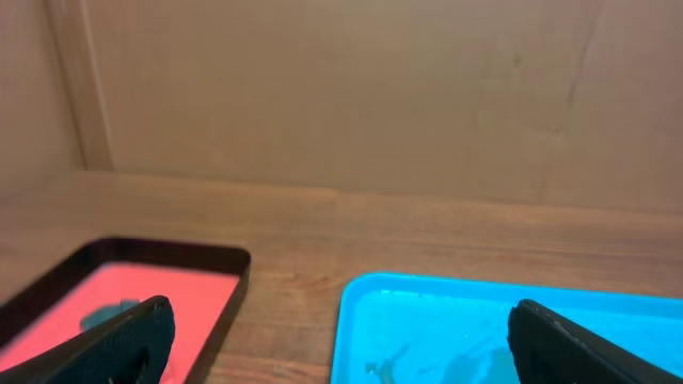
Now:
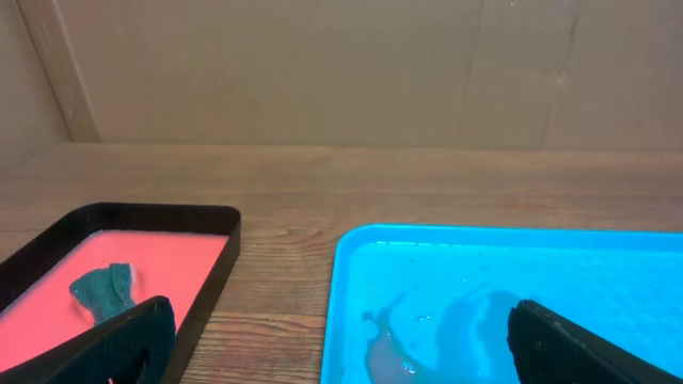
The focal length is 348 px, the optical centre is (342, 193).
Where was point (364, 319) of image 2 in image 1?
[367, 370]
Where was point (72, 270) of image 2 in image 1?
[81, 302]
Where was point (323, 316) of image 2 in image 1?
[328, 365]
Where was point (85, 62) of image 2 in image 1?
[111, 97]
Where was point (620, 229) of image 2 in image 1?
[619, 291]
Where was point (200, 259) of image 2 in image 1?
[210, 299]
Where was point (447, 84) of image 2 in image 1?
[452, 138]
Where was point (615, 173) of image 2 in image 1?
[613, 232]
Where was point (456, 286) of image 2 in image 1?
[458, 341]
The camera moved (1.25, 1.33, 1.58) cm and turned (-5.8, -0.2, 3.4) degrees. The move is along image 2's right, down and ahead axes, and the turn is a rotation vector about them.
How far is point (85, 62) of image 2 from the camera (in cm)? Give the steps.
Match in image 1: (111, 97)
Lens distortion: small
Corrected for the turn = (111, 97) rotated by (5.8, 0.2, -3.4) degrees = (99, 73)
Disparity in x = 99 - 85 = 14 px
Pixels from centre = 99 - 342 = -243 px
Depth = (focal length * move right - pixels from centre * move ahead) / disparity = (348 * 1.25 - (-243) * 1.58) / 14 = (435 - (-383.94)) / 14 = 818.94 / 14 = 58.5 cm
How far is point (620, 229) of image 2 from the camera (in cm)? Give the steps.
Match in image 1: (619, 291)
Lens distortion: small
Corrected for the turn = (619, 291) rotated by (5.8, 0.2, -3.4) degrees = (619, 238)
Disparity in y = 238 - 229 = 9 px, too small to triangulate
Estimated depth: about 40.0 cm
